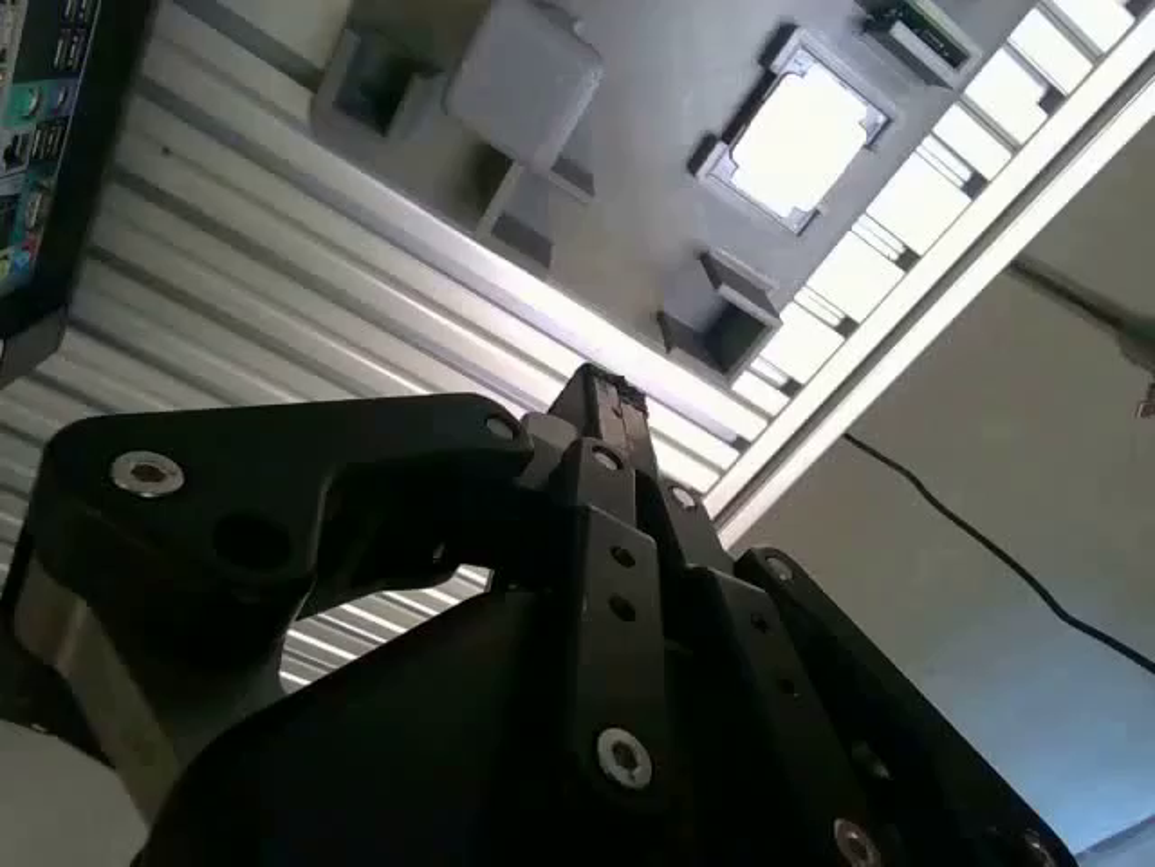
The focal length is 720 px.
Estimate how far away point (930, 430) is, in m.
1.285
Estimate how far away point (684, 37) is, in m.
0.272
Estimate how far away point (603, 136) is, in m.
0.290
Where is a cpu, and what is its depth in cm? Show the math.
Location: (800, 139)
Edges: (755, 114), (840, 175)
Apparent size = sqrt((840 - 755)^2 + (175 - 114)^2) = 105 px
Real size ≈ 4.3 cm
Depth = focal length * real size / apparent size = 720 * 4.3 / 105 = 29.5 cm
